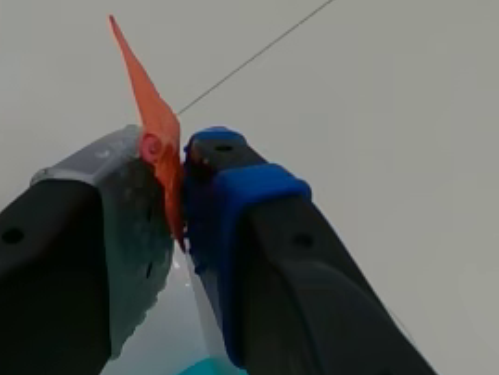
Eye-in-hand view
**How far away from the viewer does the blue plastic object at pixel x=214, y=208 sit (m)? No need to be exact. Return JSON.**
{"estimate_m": 0.11}

